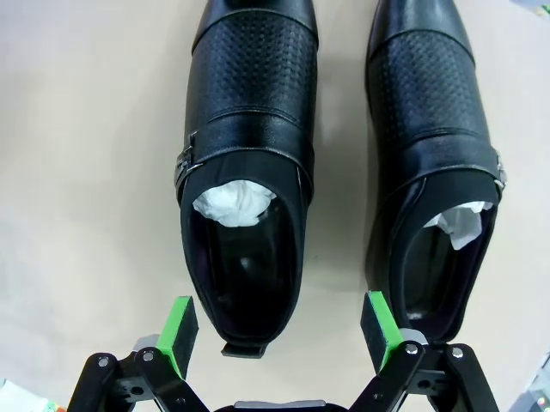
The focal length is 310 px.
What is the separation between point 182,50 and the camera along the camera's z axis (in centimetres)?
20.8

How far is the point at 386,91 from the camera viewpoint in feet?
0.57

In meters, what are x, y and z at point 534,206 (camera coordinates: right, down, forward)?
(0.256, -0.007, 0.233)

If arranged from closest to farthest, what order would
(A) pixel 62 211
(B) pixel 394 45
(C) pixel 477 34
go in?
(B) pixel 394 45, (C) pixel 477 34, (A) pixel 62 211

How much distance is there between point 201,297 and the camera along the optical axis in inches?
7.03

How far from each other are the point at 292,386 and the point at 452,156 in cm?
28.0

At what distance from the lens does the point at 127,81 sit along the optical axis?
216 mm

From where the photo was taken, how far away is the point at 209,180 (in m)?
0.15

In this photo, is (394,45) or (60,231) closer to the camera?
(394,45)

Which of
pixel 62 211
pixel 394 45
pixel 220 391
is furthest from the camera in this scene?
pixel 220 391

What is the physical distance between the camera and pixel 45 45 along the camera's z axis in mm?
203

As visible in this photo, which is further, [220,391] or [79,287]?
[220,391]

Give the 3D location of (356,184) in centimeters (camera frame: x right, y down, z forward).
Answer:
(6.3, -2.2, 23.6)

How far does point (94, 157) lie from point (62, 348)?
265 mm

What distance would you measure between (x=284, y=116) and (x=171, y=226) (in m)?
0.15

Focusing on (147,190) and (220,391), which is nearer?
(147,190)

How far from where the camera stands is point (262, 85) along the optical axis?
0.511ft

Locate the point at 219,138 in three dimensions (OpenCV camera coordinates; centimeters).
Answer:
(-2.7, -3.7, 15.0)

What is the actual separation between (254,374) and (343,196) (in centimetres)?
20.6

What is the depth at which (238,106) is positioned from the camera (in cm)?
15.3

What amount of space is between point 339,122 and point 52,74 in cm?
25.7

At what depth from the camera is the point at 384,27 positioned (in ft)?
0.56

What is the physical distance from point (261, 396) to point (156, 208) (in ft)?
0.77
